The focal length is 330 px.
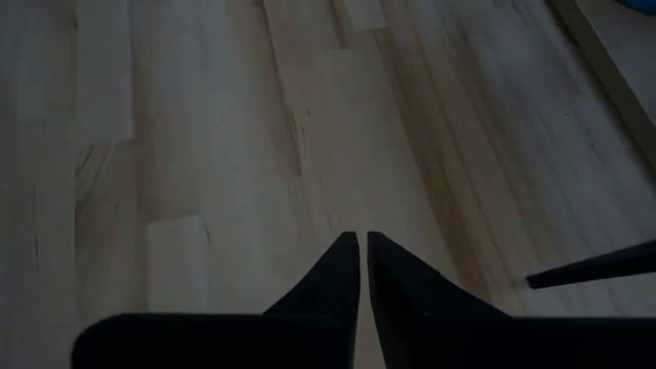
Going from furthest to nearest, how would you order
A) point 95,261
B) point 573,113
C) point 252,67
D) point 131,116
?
point 573,113 > point 252,67 > point 131,116 > point 95,261

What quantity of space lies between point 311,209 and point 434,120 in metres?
0.163

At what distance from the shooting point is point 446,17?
1.335 feet

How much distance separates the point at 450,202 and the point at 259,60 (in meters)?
0.237

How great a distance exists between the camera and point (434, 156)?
33.3 cm

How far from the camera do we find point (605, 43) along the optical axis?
8.19 inches

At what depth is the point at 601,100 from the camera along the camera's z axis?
0.395 metres

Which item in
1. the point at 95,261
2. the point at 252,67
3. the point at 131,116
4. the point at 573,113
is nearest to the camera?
the point at 95,261

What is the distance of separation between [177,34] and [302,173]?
0.198 meters

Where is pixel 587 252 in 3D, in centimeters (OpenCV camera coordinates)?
(25.0, 6.6, 32.0)

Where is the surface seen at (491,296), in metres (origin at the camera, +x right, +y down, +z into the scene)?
(0.142, 0.098, 0.290)

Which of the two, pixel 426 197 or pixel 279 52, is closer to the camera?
pixel 426 197

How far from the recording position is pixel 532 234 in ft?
1.043

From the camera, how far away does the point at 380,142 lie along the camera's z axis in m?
0.329

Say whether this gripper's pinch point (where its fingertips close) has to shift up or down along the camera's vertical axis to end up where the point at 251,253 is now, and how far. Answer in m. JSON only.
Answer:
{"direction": "down", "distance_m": 0.038}

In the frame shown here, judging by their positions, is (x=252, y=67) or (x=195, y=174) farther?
(x=252, y=67)

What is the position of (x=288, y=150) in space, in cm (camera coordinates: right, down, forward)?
(-3.8, -3.2, 31.1)

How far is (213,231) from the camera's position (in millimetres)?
275

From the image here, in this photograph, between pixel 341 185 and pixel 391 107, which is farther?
pixel 391 107

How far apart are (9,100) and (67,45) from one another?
0.072 meters

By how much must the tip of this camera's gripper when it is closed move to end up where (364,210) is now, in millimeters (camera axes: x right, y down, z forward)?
(21, 5, 192)

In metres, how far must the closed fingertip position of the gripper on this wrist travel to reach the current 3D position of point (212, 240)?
0.196

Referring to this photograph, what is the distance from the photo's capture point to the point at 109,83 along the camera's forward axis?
308 millimetres

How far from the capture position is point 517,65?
396 mm

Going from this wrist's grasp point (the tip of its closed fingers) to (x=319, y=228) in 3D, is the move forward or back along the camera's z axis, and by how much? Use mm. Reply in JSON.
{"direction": "forward", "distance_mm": 180}

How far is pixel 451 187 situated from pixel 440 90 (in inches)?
4.44

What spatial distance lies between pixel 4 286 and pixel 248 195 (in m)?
0.184
